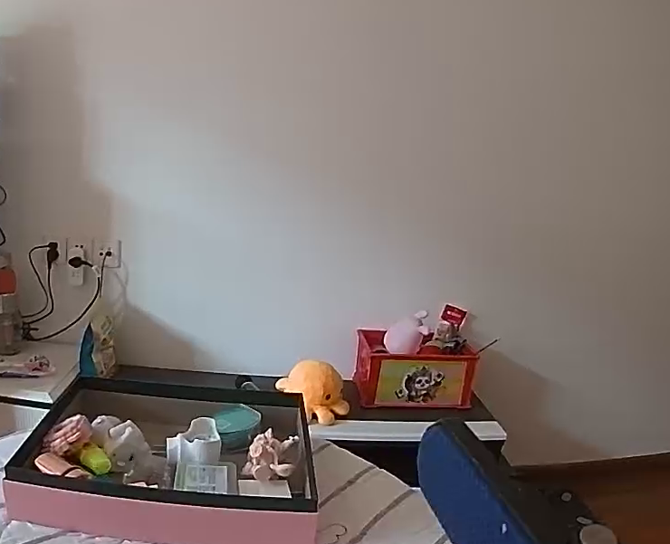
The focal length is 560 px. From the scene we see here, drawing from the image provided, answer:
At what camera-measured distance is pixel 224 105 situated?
1.564 m

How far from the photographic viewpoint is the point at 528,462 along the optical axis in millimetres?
1901

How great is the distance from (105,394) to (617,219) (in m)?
1.776

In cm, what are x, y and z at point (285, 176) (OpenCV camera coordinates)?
(-14.0, -28.0, 162.1)

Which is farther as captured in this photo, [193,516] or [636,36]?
[636,36]

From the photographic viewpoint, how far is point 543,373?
1.844 metres

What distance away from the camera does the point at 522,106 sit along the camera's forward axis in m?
1.696

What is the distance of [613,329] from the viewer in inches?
73.28

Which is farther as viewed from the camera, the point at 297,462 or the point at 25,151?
the point at 25,151

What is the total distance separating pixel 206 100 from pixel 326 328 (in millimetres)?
769

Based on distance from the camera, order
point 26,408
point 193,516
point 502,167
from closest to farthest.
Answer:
point 193,516
point 26,408
point 502,167

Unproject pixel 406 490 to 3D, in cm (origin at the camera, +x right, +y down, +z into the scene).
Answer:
(8.8, 23.4, 57.7)

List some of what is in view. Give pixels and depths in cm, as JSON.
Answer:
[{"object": "pink box", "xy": [159, 518], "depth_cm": 43.0}]

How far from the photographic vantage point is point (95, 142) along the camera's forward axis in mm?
1521

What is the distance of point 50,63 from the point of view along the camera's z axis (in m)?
1.461

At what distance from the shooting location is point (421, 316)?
159.3 centimetres

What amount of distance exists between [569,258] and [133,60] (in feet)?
5.040

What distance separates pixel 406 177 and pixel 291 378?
0.685m
